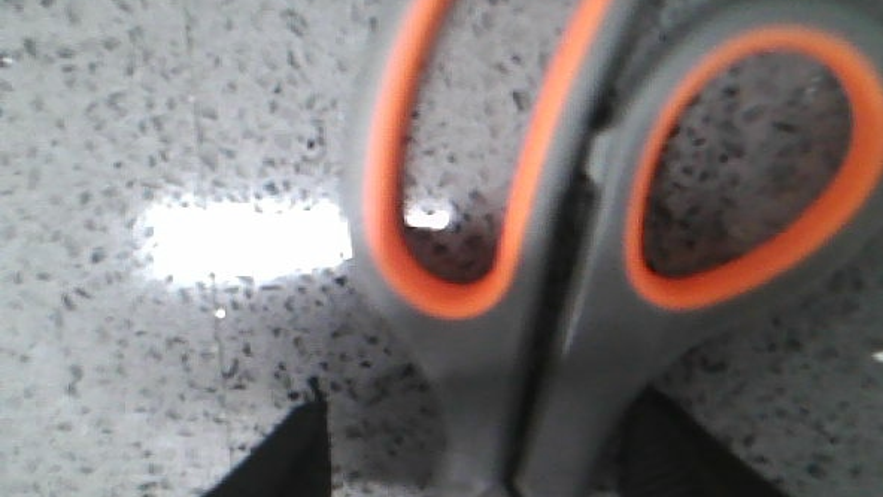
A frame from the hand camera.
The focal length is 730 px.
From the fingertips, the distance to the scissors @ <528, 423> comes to 0.3 inches.
